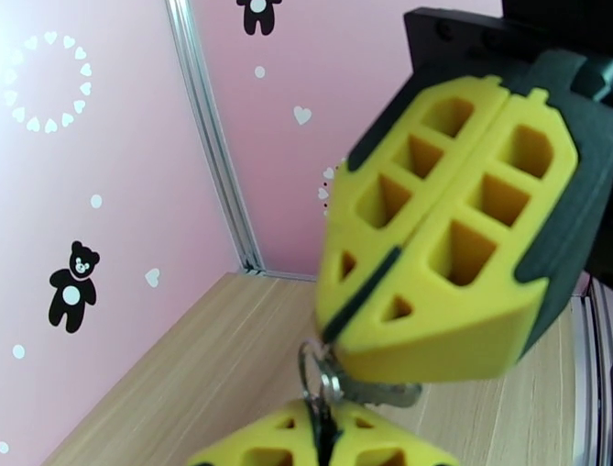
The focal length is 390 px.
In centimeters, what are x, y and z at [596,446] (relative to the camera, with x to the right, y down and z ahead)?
(33.2, 24.9, 28.2)

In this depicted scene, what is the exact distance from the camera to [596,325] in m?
0.445

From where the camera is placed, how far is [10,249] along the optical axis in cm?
43.7

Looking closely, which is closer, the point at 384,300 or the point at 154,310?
the point at 384,300

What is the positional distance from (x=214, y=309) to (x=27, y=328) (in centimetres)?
37.5

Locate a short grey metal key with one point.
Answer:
(388, 392)

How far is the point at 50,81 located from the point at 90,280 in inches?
13.37

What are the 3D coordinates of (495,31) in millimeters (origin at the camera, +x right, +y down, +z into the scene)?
(50, -53, 82)

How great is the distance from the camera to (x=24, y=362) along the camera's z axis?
441mm

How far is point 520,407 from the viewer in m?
0.375

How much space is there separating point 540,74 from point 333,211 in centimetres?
5.6

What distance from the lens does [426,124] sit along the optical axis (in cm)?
8.0

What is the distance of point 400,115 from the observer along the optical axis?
0.271 feet

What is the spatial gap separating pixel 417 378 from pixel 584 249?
0.044m

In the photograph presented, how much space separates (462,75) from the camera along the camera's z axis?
7.8 centimetres

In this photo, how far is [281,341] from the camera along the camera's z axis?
60.7cm

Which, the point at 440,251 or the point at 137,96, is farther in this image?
the point at 137,96

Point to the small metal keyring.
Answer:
[311,371]
